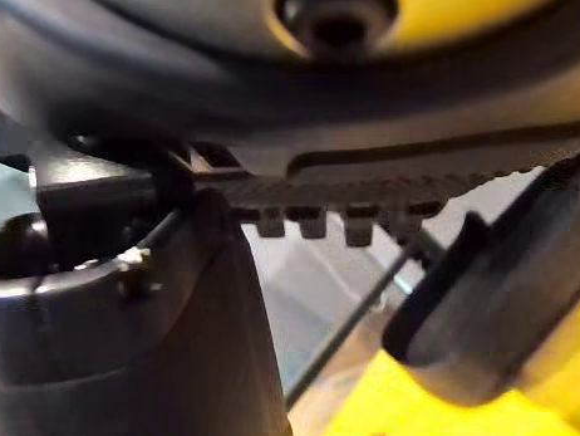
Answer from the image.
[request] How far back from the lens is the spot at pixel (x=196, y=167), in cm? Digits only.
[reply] 7.3
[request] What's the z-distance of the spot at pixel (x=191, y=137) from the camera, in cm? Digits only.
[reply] 6.4
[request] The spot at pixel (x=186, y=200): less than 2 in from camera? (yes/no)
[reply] No
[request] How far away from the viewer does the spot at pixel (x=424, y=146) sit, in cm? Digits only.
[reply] 6.2
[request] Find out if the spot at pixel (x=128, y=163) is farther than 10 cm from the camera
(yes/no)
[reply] No
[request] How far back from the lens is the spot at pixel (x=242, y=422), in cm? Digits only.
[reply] 6.6
